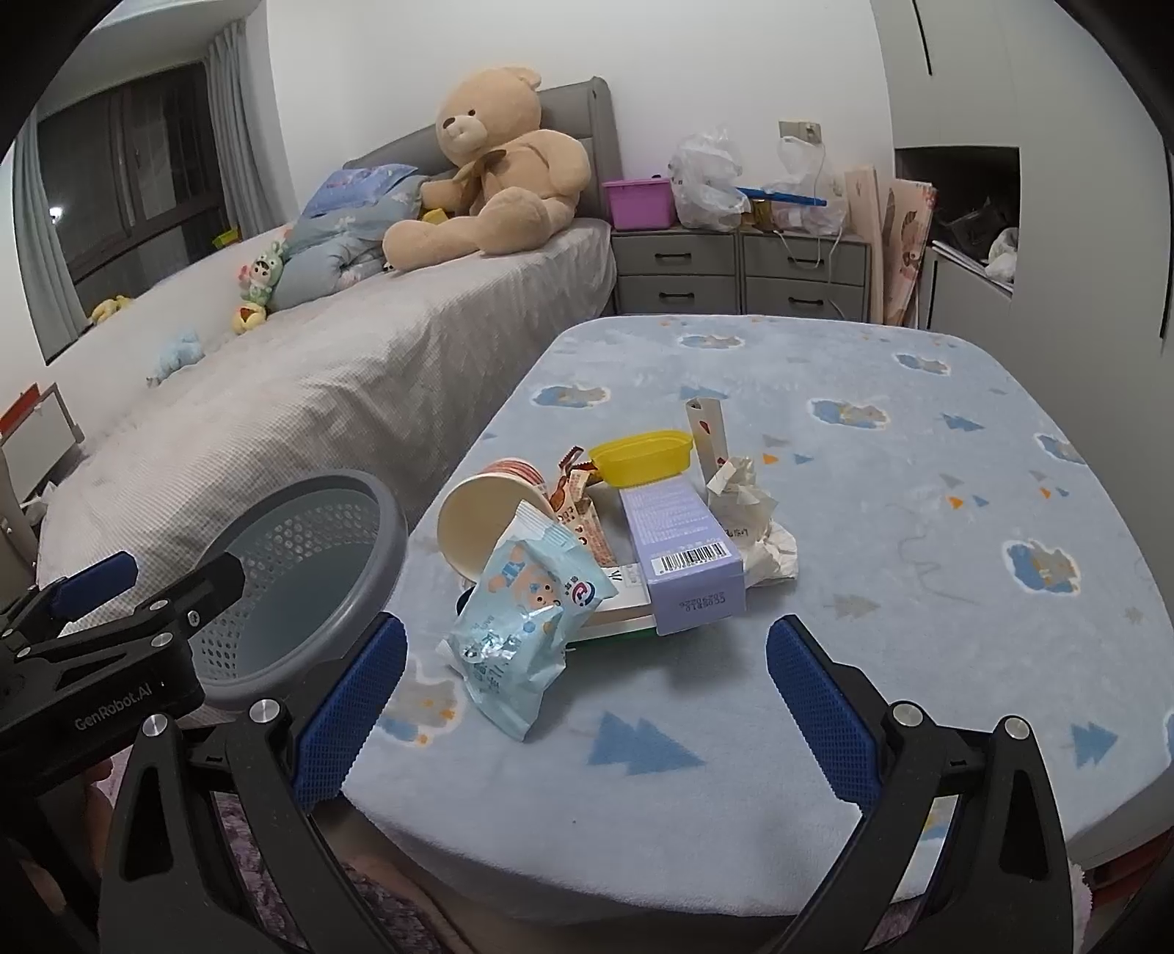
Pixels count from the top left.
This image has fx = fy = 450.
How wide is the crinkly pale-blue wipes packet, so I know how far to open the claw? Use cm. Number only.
5.3
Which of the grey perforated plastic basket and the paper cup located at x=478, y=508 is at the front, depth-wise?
paper cup
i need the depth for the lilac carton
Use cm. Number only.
19.3
